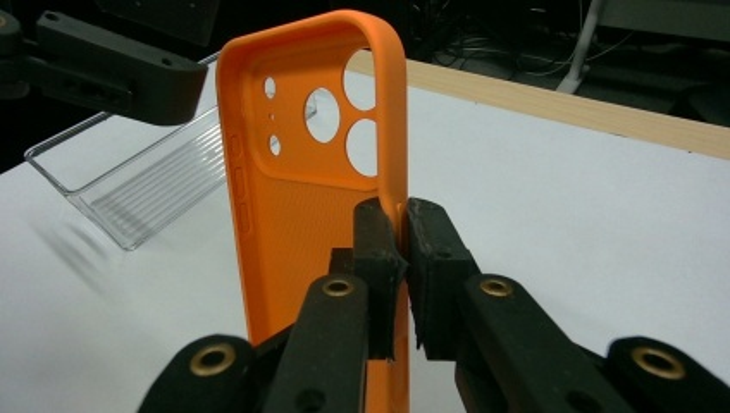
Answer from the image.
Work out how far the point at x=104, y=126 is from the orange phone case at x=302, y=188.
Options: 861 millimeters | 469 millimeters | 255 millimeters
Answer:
469 millimeters
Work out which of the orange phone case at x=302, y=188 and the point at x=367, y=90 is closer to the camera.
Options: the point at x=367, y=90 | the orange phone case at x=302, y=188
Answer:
the orange phone case at x=302, y=188
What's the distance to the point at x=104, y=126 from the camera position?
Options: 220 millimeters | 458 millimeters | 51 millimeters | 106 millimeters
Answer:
458 millimeters
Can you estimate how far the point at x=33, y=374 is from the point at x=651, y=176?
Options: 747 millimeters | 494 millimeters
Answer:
494 millimeters
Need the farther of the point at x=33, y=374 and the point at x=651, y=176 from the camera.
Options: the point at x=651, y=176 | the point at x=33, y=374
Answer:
the point at x=651, y=176
